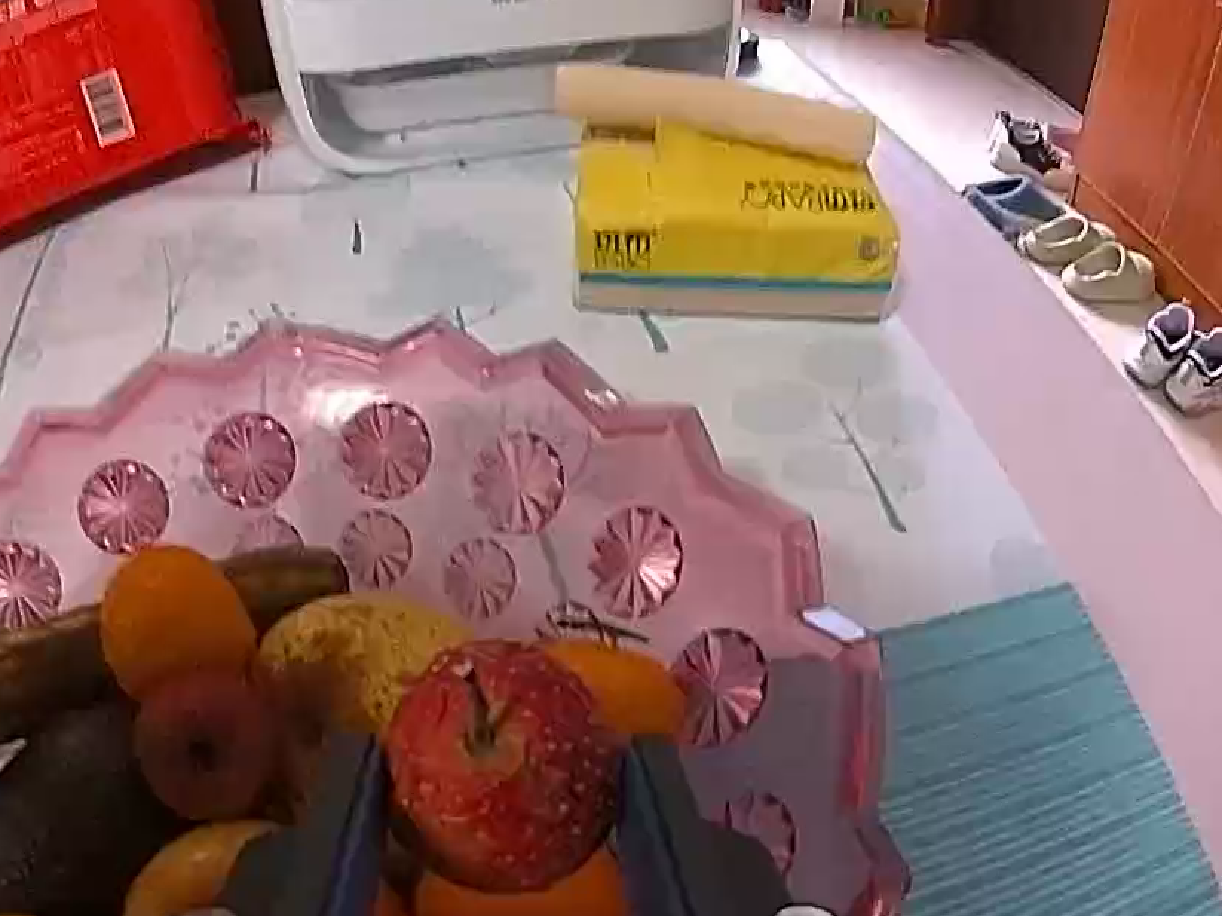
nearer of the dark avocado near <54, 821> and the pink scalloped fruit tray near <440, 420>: dark avocado
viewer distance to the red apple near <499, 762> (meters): 0.106
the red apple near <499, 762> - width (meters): 0.027
